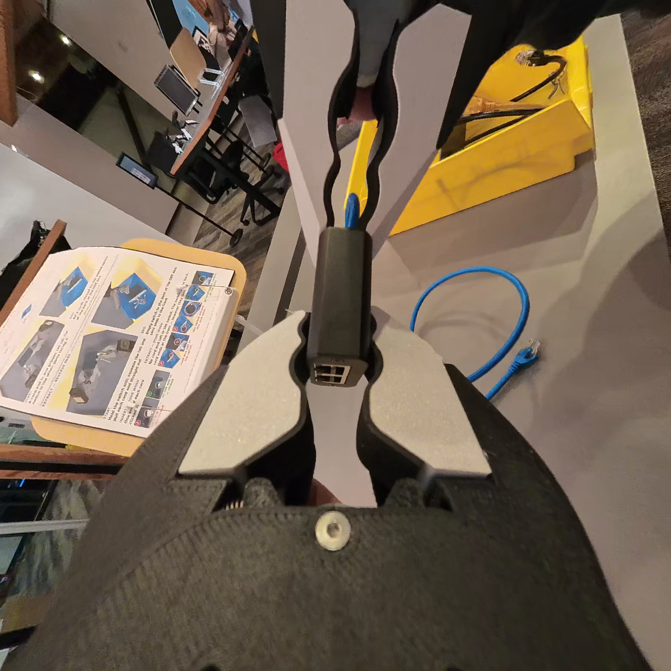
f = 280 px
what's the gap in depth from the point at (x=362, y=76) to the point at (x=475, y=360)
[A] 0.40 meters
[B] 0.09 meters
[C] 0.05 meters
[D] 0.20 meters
[D]

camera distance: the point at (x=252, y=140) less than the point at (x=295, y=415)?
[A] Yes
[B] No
[B]

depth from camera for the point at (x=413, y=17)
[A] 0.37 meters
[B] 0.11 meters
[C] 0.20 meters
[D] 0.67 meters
[B]

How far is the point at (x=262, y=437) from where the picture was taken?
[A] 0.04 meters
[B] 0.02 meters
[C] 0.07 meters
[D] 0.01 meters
[C]

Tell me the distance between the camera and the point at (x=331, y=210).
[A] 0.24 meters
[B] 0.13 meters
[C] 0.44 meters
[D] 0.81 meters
[B]

